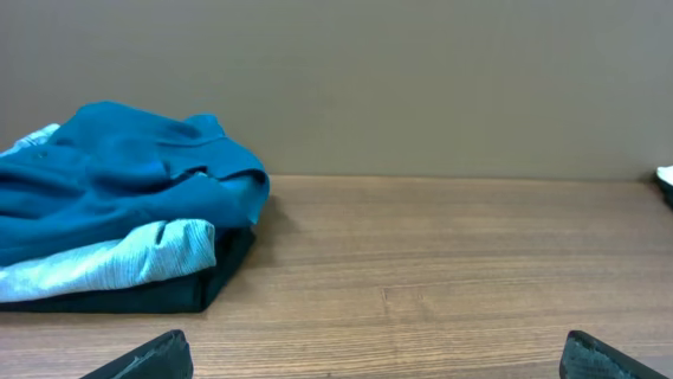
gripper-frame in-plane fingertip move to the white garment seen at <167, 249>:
0.172 m left and 0.090 m down
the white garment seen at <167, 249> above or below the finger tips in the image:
above
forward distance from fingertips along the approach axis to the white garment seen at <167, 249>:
0.195 m
